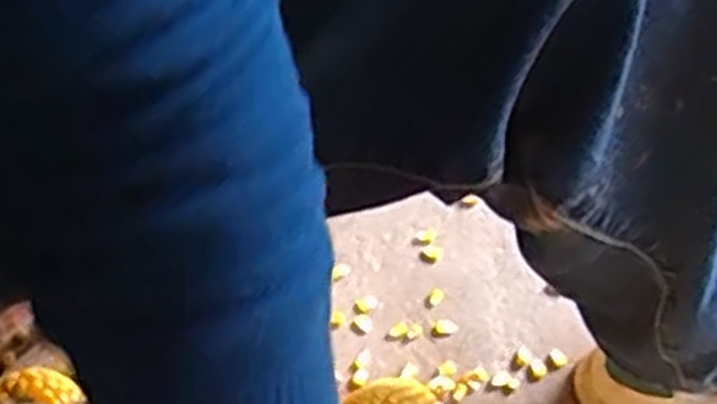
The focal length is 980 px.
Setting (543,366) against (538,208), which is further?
(543,366)

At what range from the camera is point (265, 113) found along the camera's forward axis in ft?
0.820

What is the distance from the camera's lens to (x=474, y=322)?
28.13 inches

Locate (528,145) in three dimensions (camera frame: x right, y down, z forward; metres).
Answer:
(0.063, -0.021, 0.369)

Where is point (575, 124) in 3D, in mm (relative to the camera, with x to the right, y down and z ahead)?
(77, -27, 354)

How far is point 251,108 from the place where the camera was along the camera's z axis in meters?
0.246

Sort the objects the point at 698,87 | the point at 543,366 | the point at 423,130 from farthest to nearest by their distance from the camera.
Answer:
1. the point at 543,366
2. the point at 698,87
3. the point at 423,130

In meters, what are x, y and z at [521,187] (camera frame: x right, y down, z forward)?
(0.063, -0.006, 0.384)

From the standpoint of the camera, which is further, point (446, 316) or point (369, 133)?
point (446, 316)

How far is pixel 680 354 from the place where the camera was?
521 millimetres

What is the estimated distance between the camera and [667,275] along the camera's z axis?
1.619 feet

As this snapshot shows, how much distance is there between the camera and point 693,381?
554mm

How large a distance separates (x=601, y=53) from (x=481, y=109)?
1.83 inches

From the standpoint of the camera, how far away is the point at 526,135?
36.8 centimetres

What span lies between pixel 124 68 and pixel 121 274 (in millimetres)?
50

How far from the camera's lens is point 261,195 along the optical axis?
0.249m

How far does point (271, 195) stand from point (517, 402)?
47.5 centimetres

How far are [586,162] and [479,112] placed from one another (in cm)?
5.5

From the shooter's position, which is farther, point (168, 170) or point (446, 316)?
point (446, 316)

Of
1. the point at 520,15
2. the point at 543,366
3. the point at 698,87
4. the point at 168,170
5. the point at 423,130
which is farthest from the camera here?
the point at 543,366

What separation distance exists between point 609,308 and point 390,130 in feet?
0.800

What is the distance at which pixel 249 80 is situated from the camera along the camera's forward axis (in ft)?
0.801

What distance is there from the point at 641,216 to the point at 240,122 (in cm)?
25.0
